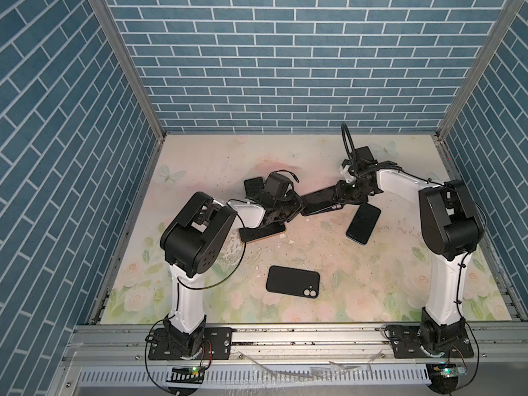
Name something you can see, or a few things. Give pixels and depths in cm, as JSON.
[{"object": "black phone case", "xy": [282, 279], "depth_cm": 85.4}, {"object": "blue-edged black phone", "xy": [359, 231], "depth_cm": 96.7}, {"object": "aluminium front rail", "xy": [79, 345], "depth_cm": 75.7}, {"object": "white slotted cable duct", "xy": [84, 376], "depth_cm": 71.2}]
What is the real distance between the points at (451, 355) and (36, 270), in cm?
99.8
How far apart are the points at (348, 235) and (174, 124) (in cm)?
83.3
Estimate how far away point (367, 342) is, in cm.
76.6
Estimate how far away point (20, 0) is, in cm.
61.9
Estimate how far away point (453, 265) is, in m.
0.576
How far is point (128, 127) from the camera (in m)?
1.038
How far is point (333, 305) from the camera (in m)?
0.816
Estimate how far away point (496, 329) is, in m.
0.791
